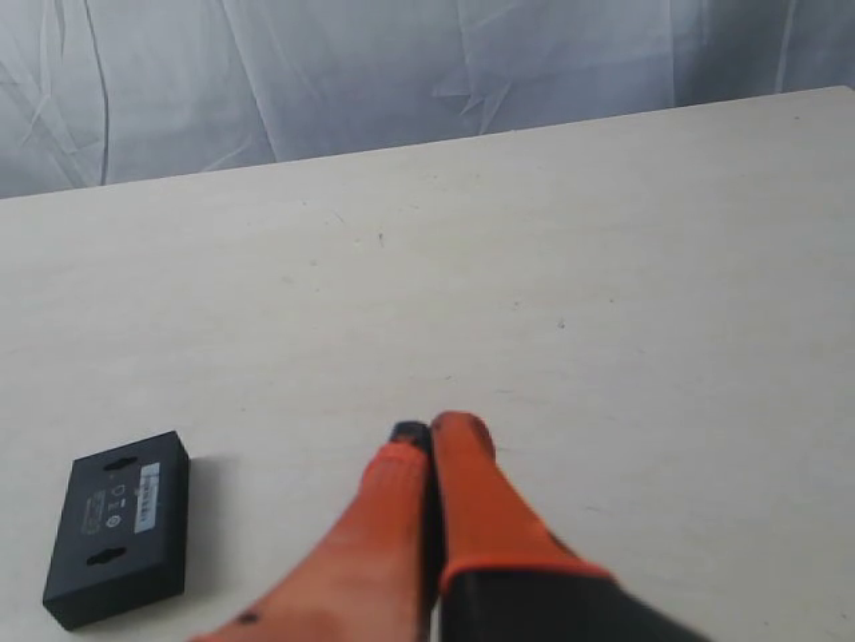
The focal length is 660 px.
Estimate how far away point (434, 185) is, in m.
0.589
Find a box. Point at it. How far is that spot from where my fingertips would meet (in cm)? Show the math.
Where the fingertips would meet: pixel (434, 478), depth: about 12.0 cm
Box: pixel (118, 528), depth: about 30.0 cm
Ahead = object depth - fingertip depth = 30.0 - 12.0 = 18.0 cm
Right of the fingertips: about -14.1 cm
Down from the fingertips: about 7.3 cm
Distance = sqrt(ahead^2 + right^2 + down^2) = sqrt(18.0^2 + (-14.1)^2 + 7.3^2) = 24.0 cm
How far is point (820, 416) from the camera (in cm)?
32.3
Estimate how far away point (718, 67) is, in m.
0.734
